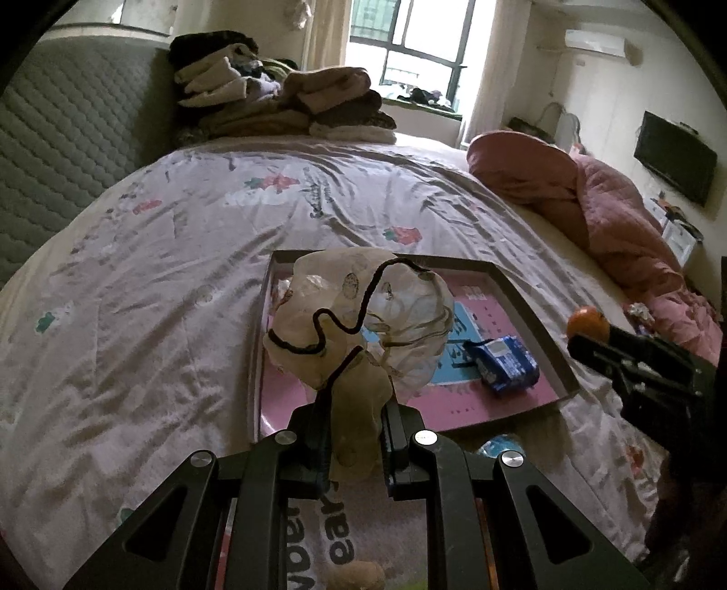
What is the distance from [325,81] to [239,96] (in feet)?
1.151

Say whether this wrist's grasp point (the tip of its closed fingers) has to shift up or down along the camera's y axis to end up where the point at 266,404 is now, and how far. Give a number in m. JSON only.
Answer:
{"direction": "down", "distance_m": 0.037}

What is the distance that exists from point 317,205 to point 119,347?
38.1cm

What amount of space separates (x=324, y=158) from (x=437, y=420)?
0.708 meters

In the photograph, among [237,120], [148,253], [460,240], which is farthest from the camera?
[237,120]

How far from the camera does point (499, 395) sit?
232mm

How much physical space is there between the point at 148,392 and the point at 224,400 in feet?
0.244

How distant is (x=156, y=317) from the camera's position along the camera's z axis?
0.775ft

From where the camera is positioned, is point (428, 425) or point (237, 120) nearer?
point (428, 425)

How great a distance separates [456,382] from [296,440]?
0.655 ft

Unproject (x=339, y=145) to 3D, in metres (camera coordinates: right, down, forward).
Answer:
(-0.068, -0.558, 0.826)

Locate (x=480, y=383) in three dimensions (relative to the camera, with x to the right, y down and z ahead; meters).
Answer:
(0.114, 0.068, 0.243)

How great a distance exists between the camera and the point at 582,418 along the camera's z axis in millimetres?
219

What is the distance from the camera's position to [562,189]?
641mm

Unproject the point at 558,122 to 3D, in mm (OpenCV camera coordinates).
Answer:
(2333, -2216, 2089)

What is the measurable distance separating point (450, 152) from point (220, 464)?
4.955ft

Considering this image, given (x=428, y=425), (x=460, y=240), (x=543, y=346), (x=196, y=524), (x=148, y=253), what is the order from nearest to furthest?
(x=196, y=524)
(x=428, y=425)
(x=543, y=346)
(x=148, y=253)
(x=460, y=240)

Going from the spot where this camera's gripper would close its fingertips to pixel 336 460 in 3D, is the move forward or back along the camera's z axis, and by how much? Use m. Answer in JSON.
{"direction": "back", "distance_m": 0.034}

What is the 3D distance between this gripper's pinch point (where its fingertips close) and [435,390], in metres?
0.125

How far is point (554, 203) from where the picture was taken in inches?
26.05

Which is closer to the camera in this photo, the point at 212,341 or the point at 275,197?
the point at 212,341

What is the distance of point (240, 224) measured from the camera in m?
0.384

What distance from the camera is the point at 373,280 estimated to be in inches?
4.19

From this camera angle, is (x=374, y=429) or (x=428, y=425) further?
(x=428, y=425)

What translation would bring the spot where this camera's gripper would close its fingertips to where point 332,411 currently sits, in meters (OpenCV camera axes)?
(-0.009, 0.000, -0.037)

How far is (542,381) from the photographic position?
9.75 inches

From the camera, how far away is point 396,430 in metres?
0.082
